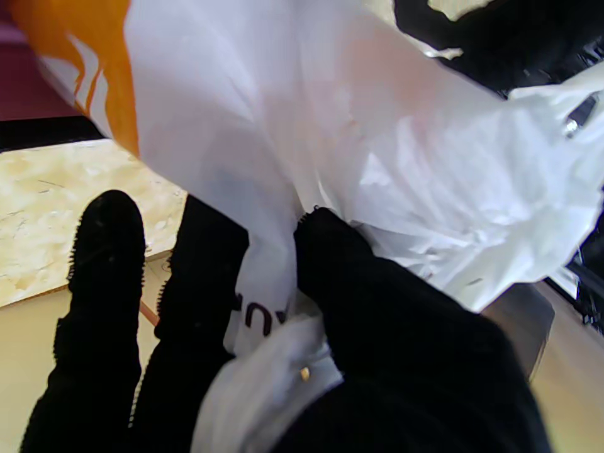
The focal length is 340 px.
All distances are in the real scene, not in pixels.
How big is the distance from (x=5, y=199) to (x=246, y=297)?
0.732 ft

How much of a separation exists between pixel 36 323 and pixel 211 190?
0.313 metres

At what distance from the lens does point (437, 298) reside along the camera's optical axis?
0.233 feet

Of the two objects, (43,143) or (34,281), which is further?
(34,281)

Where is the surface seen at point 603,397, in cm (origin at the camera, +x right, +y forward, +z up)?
(47.7, 60.5, -27.2)

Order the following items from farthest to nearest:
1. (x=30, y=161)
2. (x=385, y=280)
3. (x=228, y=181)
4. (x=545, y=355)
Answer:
(x=545, y=355) → (x=30, y=161) → (x=228, y=181) → (x=385, y=280)

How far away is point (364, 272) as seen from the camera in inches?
3.09

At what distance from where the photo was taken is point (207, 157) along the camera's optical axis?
97 millimetres

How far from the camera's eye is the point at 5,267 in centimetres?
25.0

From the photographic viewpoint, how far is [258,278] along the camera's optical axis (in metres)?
0.091

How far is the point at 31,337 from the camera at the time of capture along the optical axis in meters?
0.282

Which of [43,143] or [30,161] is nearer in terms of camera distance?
[43,143]

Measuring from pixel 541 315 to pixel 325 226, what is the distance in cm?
76.8

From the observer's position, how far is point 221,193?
3.81 inches

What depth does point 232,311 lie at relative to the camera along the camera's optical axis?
9.1cm

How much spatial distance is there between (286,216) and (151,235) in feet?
1.034

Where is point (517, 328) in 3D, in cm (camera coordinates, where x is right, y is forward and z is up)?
(34.7, 60.6, -16.6)

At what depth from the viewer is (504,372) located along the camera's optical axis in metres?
0.061

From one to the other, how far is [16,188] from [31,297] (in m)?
0.150

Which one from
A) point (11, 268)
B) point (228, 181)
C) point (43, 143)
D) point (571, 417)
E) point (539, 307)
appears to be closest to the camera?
point (228, 181)

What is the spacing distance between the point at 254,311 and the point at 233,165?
0.042 metres

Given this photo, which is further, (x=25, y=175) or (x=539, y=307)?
(x=539, y=307)

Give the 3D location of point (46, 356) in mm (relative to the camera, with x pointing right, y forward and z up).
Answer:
(-227, 279, -116)
